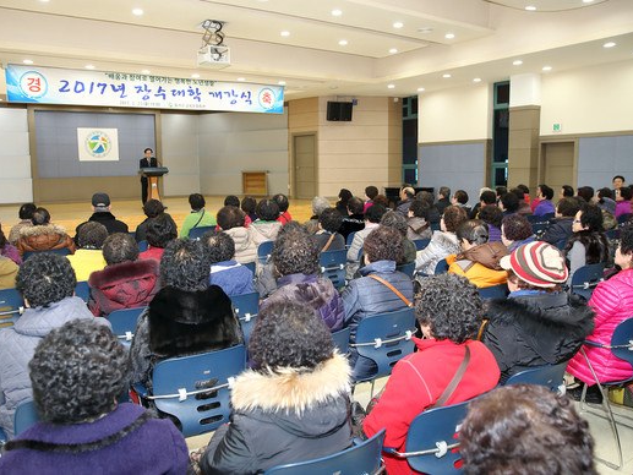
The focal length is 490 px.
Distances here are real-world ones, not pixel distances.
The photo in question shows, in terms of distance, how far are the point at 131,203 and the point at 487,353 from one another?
528 inches

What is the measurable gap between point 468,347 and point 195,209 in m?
4.98

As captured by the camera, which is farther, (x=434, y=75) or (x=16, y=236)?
(x=434, y=75)

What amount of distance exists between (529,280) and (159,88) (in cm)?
854

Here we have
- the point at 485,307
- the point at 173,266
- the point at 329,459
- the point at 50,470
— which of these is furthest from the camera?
the point at 173,266

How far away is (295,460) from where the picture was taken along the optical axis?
4.83 ft

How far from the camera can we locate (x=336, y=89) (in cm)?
1332

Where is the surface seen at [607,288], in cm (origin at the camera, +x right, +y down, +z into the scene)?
(166, 29, 287)

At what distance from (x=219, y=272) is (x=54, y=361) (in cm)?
212

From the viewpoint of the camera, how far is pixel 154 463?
126 cm

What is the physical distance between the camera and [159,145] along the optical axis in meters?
15.6

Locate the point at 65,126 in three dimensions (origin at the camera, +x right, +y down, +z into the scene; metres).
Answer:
(-7.29, -3.22, 14.13)

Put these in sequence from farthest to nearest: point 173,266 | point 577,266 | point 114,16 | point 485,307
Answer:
point 114,16
point 577,266
point 173,266
point 485,307

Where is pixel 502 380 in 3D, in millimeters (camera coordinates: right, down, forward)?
(879, 674, 2358)

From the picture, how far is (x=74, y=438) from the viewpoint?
3.86 feet

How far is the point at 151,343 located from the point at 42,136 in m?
14.0

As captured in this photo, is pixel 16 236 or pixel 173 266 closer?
pixel 173 266

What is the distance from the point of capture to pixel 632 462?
2.72 meters

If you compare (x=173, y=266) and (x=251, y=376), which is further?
(x=173, y=266)

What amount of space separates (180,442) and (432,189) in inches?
533

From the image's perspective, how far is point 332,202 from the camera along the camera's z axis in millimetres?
14449

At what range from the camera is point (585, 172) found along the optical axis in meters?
11.4

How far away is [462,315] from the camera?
1842mm
